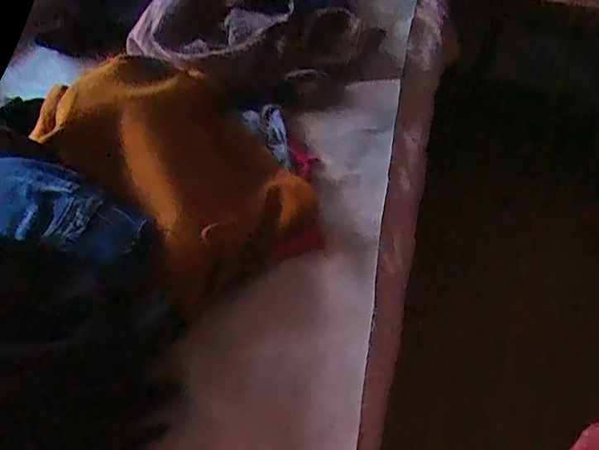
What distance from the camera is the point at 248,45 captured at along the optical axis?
33.27 inches

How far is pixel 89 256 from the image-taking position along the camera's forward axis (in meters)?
0.488

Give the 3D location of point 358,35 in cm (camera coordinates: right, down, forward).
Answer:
(10.5, -33.7, 91.6)

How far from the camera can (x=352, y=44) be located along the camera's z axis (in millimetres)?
960

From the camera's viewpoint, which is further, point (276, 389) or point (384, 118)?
point (384, 118)

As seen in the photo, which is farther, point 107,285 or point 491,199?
point 107,285

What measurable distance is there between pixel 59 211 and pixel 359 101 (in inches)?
24.22

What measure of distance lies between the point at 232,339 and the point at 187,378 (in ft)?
0.198

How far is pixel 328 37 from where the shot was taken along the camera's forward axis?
40.70 inches

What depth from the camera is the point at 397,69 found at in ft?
3.127

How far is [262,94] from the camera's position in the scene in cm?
87.7

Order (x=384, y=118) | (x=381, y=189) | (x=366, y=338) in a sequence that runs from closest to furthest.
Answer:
1. (x=366, y=338)
2. (x=381, y=189)
3. (x=384, y=118)

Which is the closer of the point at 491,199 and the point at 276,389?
the point at 491,199

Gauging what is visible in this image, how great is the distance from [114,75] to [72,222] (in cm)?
19.5

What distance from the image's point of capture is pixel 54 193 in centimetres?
47.2

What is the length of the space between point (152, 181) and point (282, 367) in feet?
0.807

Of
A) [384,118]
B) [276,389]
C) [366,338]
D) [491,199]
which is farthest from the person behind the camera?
[384,118]

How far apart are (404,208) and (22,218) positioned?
402mm

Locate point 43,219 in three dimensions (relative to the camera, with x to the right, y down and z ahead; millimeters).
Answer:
(-234, -5, 470)

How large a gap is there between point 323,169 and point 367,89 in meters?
0.249

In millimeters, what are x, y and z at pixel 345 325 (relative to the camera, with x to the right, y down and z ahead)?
(54, 117, 602)

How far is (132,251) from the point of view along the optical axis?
504mm

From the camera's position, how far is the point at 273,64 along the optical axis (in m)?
0.839
